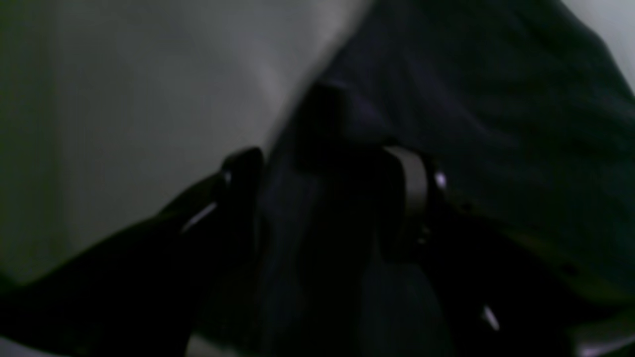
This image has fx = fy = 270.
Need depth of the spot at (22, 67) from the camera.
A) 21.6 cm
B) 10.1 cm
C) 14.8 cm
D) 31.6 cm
B
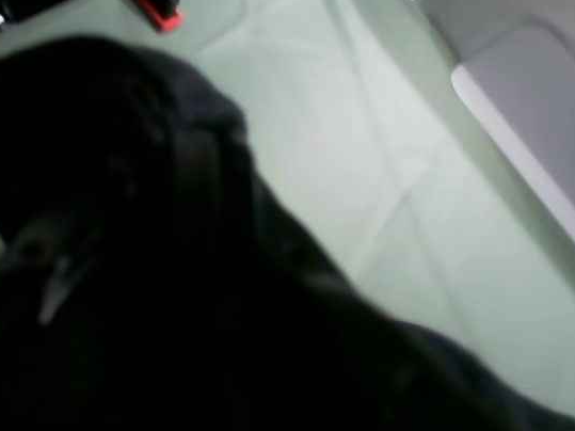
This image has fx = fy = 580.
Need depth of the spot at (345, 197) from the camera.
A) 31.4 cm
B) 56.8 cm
B
